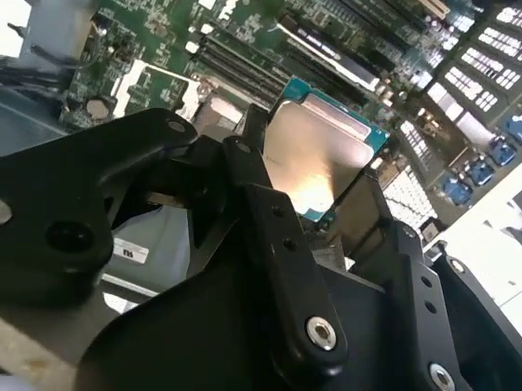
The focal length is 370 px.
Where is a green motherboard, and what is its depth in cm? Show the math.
Position in the image: (189, 18)
Edge pixels: (90, 35), (457, 37)
Span in the image = sqrt((457 - 90)^2 + (37 - 35)^2) = 367 px
Actual span: about 32.9 cm
Depth = focal length * actual span / span in the image = 370 * 32.9 / 367 = 33.2 cm
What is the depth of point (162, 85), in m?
0.347
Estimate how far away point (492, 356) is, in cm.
8.9
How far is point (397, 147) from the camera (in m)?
0.371
